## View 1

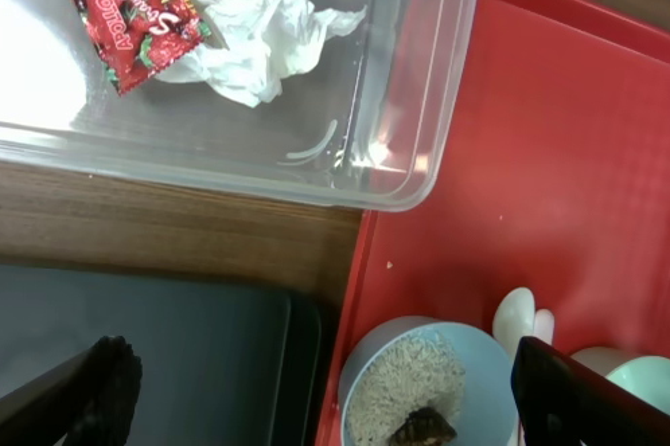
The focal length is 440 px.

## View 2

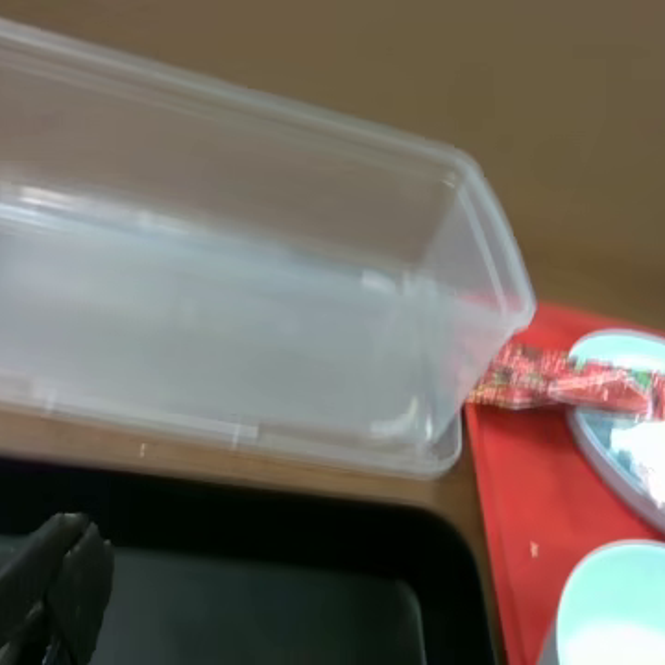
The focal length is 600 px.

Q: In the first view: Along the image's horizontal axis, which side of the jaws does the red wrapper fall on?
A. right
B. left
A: B
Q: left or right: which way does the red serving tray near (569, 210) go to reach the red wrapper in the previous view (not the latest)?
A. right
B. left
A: B
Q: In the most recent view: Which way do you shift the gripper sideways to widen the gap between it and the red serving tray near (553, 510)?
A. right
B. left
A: B
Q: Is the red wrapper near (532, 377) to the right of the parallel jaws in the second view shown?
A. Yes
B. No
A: A
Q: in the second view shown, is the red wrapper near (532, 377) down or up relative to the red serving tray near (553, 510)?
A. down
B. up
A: B
